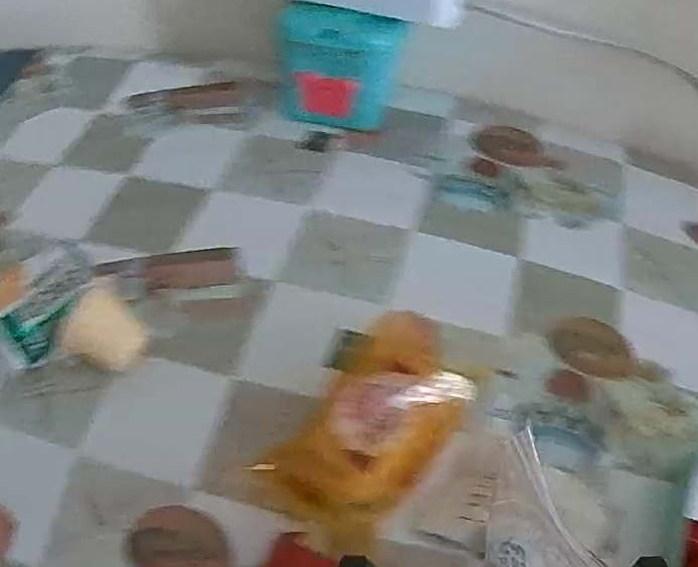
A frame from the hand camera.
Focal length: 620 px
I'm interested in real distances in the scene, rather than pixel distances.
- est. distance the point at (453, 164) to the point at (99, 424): 27.4 cm.
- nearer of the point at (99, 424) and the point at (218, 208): The point at (99, 424).
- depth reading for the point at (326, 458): 24.4 cm.
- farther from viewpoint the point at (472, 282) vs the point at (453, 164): The point at (453, 164).
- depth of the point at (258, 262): 35.4 cm.
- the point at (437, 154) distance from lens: 42.1 cm.
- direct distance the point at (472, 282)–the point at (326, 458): 15.1 cm.
